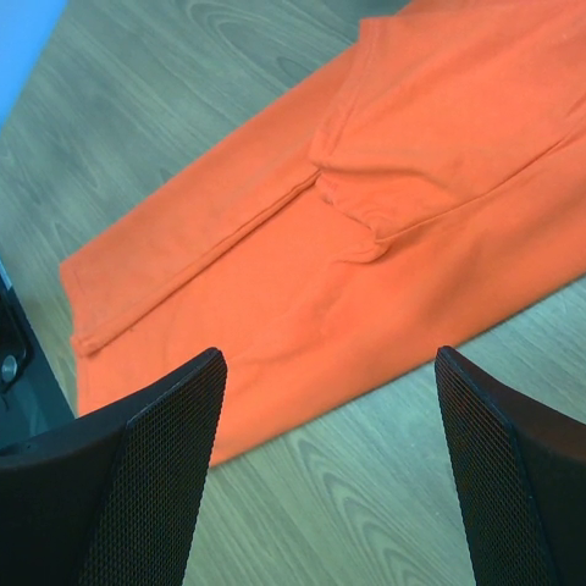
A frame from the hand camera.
Prompt: What is the remaining forward travel for the fingers to reach the orange fabric at x=493, y=145?
[1] 172 millimetres
[2] 83 millimetres
[3] 355 millimetres
[4] 732 millimetres
Response: 1

Prompt: The orange fabric at x=493, y=145 sideways from the fingers: how far?
[1] 95 millimetres to the left
[2] 95 millimetres to the right
Response: 2

